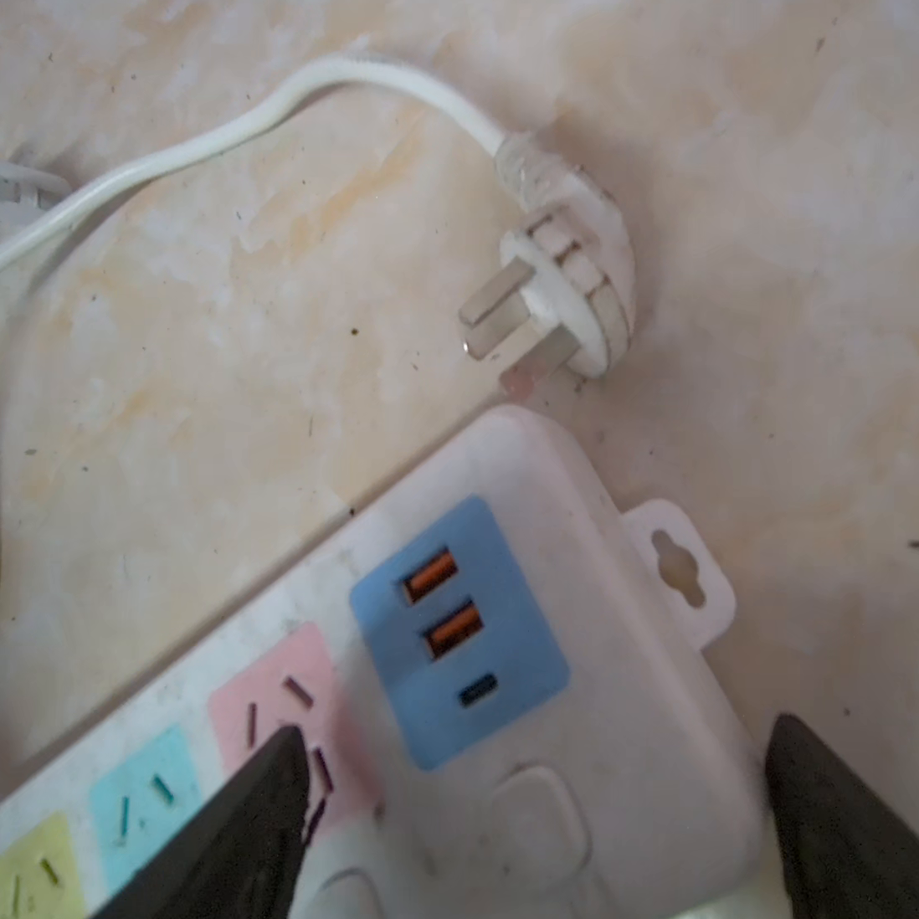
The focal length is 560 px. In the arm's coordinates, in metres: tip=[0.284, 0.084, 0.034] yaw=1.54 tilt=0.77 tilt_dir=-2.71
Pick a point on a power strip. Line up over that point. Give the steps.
Power strip: pixel (538, 777)
Where the gripper would land: (522, 760)
Gap right in the picture ≈ 0.004 m
Gap up in the picture ≈ -0.001 m
Picture right, in the arm's axes = (cos(yaw), sin(yaw)) = (cos(1.54), sin(1.54)) = (0.031, 1.000)
Picture up, in the arm's axes = (-sin(yaw), cos(yaw)) = (-1.000, 0.031)
Move = gap right · picture right + gap up · picture up = 0.004 · (0.031, 1.000) + (-0.001) · (-1.000, 0.031) = (0.001, 0.004) m
Goal = tip + move = (0.284, 0.084) + (0.001, 0.004) = (0.285, 0.088) m
Distance to move = √(0.001² + 0.004²) = 0.004 m
Already lined up (within 0.02 m)? 0.004 < 0.02, so yes
